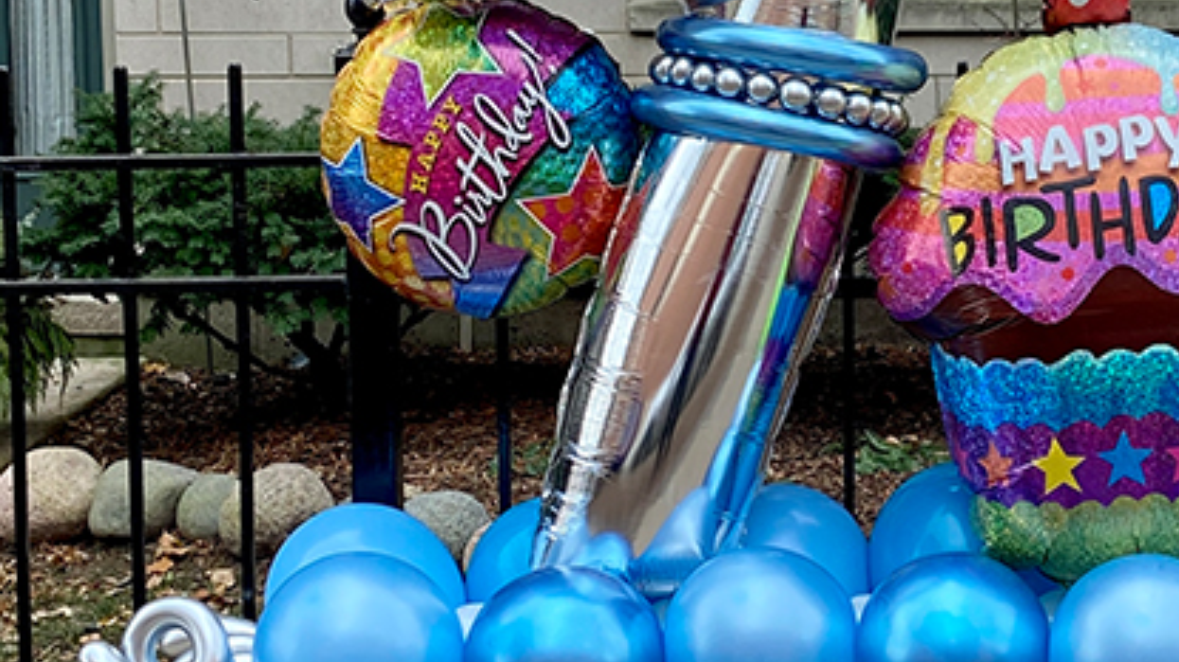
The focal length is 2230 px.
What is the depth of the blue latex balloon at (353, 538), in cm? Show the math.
Opposite edges: (268, 575), (463, 581)
True size ≈ 27.5 cm
Size in pixels = √((463 - 268)² + (581 - 575)²) = 195 px
Depth = focal length · true size / size in pixels = 2230 · 27.5 / 195 = 314.5 cm
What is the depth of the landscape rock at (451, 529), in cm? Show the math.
Opposite edges: (405, 498), (466, 558)
True size ≈ 23.8 cm
Size in pixels = √((466 - 405)² + (558 - 498)²) = 86 px
Depth = focal length · true size / size in pixels = 2230 · 23.8 / 86 = 617.1 cm
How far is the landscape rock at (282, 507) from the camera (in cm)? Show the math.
Opposite edges: (222, 543), (315, 471)
True size ≈ 34.0 cm
Size in pixels = √((315 - 222)² + (543 - 471)²) = 118 px
Depth = focal length · true size / size in pixels = 2230 · 34.0 / 118 = 642.5 cm
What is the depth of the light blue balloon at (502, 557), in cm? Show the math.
Opposite edges: (538, 498), (469, 601)
True size ≈ 17.6 cm
Size in pixels = √((538 - 469)² + (601 - 498)²) = 124 px
Depth = focal length · true size / size in pixels = 2230 · 17.6 / 124 = 316.5 cm
